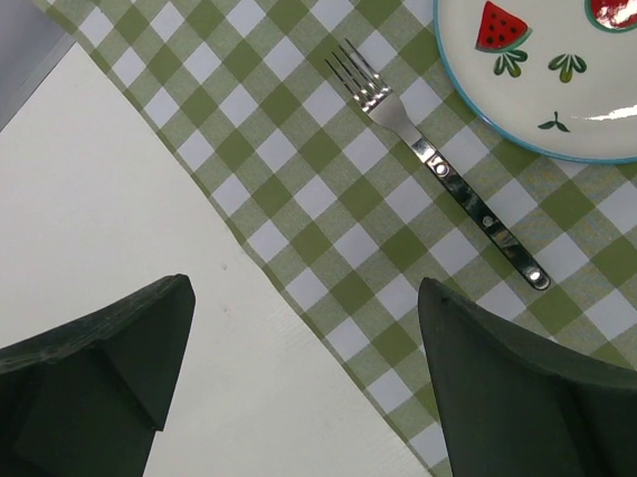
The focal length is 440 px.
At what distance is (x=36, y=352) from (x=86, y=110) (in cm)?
35.8

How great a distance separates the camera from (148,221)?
365mm

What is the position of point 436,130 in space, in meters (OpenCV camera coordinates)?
(0.082, -0.075, 0.304)

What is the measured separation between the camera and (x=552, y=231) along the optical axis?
289 millimetres

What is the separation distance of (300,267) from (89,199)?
0.20m

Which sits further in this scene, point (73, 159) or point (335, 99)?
point (73, 159)

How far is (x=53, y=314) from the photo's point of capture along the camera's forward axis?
1.294 feet

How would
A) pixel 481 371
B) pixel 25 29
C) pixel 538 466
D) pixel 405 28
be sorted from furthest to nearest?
1. pixel 25 29
2. pixel 405 28
3. pixel 481 371
4. pixel 538 466

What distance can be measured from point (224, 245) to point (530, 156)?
232 millimetres

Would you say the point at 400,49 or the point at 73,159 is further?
the point at 73,159

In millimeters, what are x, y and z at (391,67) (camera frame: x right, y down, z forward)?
(52, -122, 310)

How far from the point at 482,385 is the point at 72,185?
0.40 metres

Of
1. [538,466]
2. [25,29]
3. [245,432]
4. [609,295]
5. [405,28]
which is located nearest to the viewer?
[538,466]

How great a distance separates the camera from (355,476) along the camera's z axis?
0.33 meters

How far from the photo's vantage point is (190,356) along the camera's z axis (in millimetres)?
360

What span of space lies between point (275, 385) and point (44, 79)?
337mm

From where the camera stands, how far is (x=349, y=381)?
0.33 metres

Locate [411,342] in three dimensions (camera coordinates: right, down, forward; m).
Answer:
(0.067, 0.075, 0.315)

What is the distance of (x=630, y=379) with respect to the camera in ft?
0.23

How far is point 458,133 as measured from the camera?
11.82 inches

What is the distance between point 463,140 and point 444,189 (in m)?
0.04

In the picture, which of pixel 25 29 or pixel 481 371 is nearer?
pixel 481 371

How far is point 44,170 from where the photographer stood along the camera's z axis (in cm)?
39.0
